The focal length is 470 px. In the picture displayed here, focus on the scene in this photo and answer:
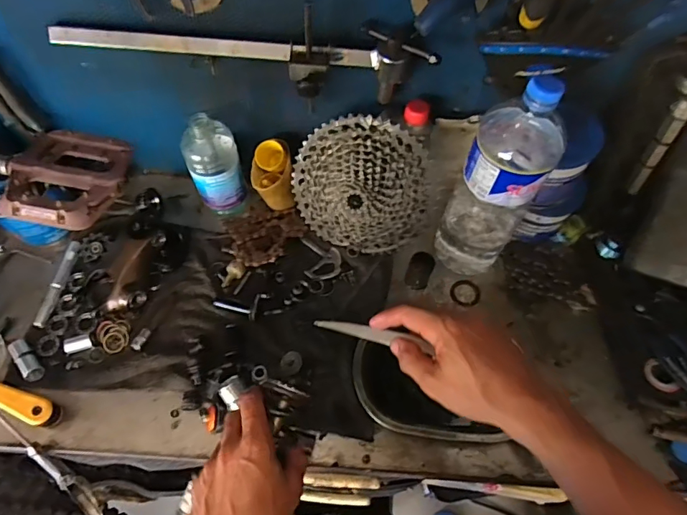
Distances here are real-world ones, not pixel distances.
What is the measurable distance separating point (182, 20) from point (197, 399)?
0.44 metres

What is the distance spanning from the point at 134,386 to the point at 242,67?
0.43 m

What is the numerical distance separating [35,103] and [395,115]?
50.1 centimetres

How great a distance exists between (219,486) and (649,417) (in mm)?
524

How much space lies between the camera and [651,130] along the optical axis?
0.57 m

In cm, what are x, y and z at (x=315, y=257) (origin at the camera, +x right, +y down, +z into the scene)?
(-4.2, 0.0, 68.8)

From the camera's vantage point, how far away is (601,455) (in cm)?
35.8

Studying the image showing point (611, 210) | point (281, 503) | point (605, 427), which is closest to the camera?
point (281, 503)

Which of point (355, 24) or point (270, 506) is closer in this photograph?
point (270, 506)

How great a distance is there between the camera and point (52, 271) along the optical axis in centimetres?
66.6

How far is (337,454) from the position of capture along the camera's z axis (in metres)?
0.56

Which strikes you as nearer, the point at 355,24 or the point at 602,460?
the point at 602,460

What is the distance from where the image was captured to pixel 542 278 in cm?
67.5

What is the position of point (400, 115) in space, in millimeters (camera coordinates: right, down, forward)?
(72, -183, 608)

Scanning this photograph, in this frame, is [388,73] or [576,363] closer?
[388,73]

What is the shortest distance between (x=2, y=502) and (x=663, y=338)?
0.96m

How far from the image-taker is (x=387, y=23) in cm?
51.1

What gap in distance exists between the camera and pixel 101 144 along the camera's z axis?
0.46 metres

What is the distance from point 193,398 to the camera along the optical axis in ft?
1.89

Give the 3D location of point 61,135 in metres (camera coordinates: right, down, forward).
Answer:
(-0.277, -0.119, 0.455)

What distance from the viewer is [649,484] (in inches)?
14.15

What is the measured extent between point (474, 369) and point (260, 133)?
0.45 m

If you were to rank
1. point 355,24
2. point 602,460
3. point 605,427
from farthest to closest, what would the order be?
point 605,427 > point 355,24 > point 602,460
